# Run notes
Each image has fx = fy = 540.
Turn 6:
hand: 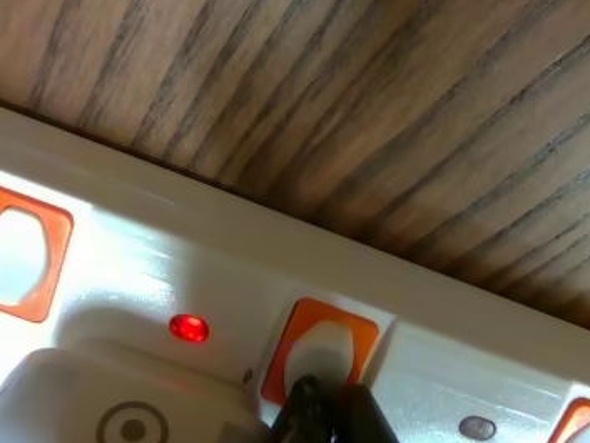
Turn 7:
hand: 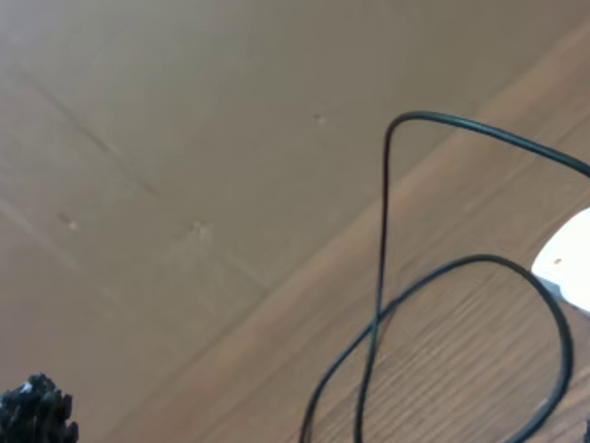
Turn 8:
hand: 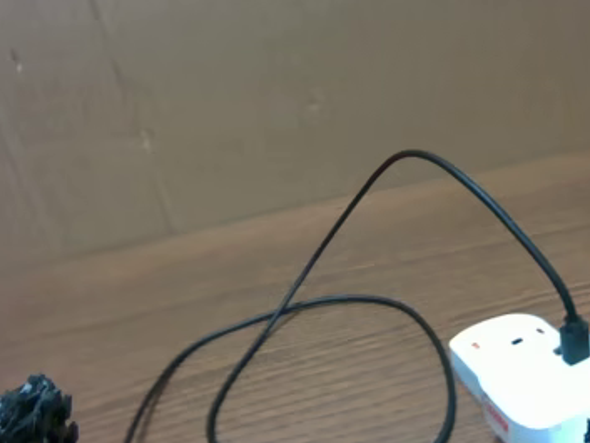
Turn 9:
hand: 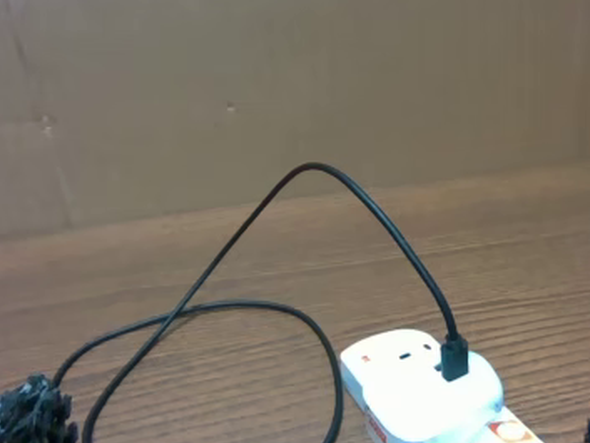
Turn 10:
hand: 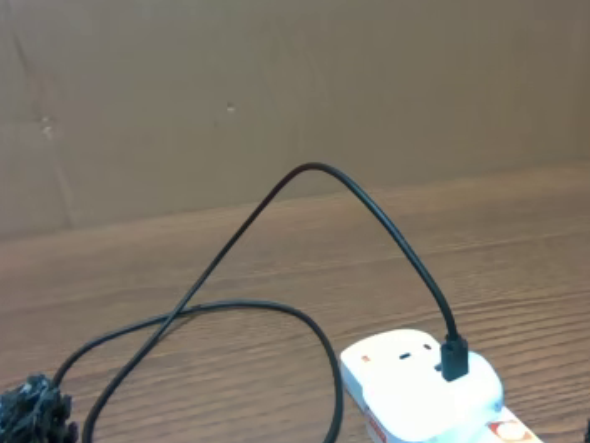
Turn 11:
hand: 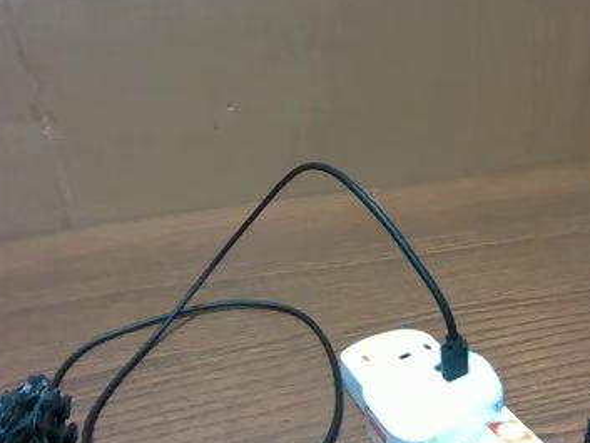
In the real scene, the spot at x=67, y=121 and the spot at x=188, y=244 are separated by 7.3 in, point to point.
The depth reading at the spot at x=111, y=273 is 20.7 in.
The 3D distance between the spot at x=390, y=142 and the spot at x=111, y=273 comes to 13.1 in.
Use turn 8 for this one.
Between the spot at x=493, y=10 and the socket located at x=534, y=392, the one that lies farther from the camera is the spot at x=493, y=10.
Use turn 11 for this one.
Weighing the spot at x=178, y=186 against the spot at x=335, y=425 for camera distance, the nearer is the spot at x=335, y=425.
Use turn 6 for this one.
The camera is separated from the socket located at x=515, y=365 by 3.6 in.
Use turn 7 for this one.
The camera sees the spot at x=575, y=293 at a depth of 9.6 in.
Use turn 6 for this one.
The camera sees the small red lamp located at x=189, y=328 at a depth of 3.7 in.
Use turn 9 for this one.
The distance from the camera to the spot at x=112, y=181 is 24.5 in.
